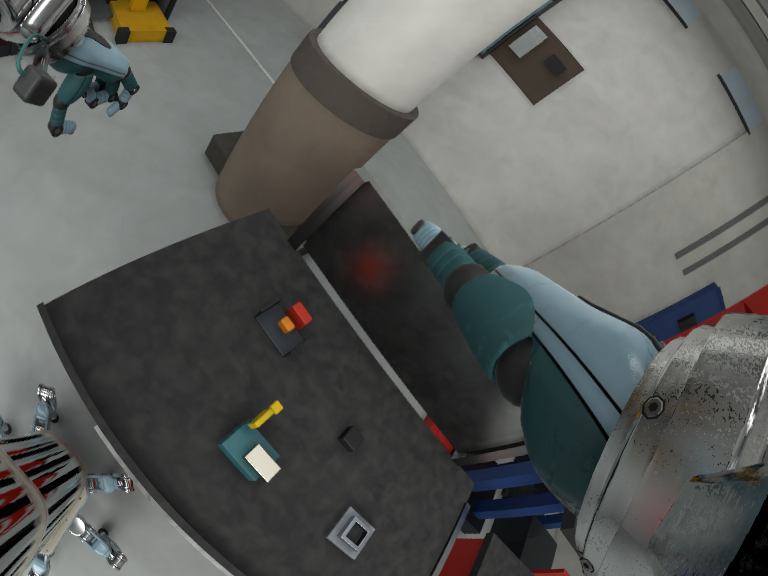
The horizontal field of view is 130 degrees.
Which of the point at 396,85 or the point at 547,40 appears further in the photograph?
the point at 547,40

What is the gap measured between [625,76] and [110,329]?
4.594 m

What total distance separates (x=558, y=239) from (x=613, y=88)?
6.639 feet

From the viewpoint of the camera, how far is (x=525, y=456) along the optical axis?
5.986 ft

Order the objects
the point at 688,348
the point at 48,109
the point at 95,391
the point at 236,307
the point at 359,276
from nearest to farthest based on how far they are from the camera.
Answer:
the point at 688,348 → the point at 95,391 → the point at 236,307 → the point at 359,276 → the point at 48,109

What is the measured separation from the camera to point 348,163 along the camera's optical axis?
61.45 inches

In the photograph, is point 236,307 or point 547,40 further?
point 547,40

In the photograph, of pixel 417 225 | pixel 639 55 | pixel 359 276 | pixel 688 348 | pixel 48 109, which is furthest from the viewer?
pixel 639 55

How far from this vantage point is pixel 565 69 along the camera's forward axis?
9.406ft

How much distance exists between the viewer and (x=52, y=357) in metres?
0.885

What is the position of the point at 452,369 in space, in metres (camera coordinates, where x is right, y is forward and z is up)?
(0.182, 0.867, -0.217)

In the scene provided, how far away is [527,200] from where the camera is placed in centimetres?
382.9

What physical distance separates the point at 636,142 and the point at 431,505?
411.6 centimetres

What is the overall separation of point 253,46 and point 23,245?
3.120m

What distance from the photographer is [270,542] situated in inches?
20.90

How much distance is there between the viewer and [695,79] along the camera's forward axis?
210.7cm

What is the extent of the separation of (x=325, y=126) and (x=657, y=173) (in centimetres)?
380.6

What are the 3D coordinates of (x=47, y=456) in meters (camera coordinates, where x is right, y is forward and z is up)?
(-0.866, 0.474, -0.434)

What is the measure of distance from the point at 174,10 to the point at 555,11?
422.5 cm

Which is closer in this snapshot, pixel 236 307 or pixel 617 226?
pixel 236 307

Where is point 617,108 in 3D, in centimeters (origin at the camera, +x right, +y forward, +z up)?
(265.5, 280.8, 204.1)

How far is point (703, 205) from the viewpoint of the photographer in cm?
258.6

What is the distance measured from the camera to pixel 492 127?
3.658m
